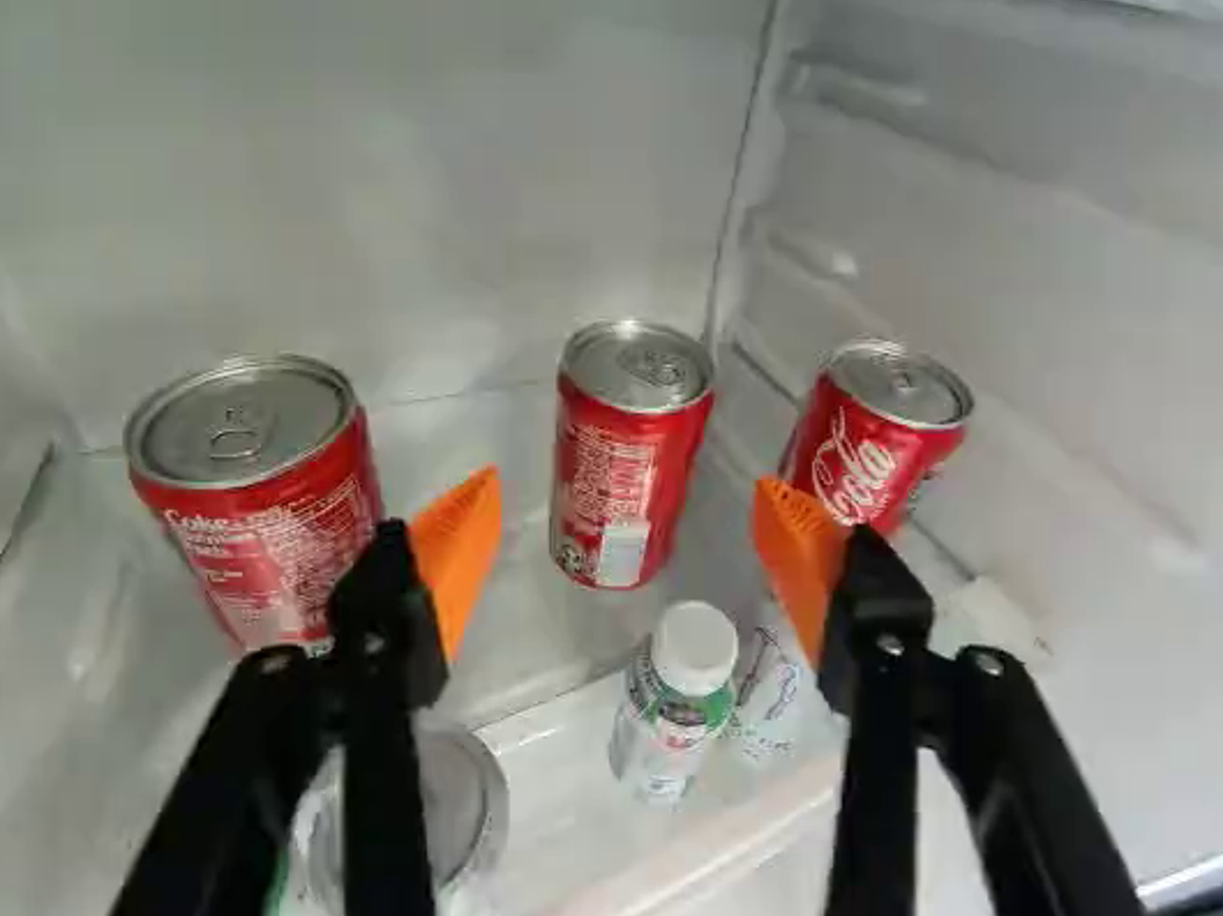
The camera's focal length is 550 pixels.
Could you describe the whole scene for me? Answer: A black gripper with orange fingertips reaches into a pale, smooth-walled space that looks like the inside of a fridge. Three red Coca-Cola cans stand towards the back, with a small white-capped bottle in front of them. A round object with a greyish lid is partly hidden behind the left side of the gripper.
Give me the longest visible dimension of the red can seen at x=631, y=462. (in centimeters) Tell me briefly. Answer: I'd say 11.0 cm.
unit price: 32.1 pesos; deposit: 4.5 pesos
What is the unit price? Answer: 32.1 pesos
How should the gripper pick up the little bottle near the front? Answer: Close the fingers gently around its sides and keep it upright as you lift.
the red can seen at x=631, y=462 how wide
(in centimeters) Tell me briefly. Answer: 5.1 cm wide.
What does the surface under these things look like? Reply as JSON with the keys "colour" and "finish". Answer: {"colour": "whitish grey", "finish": "smooth and slightly shiny"}
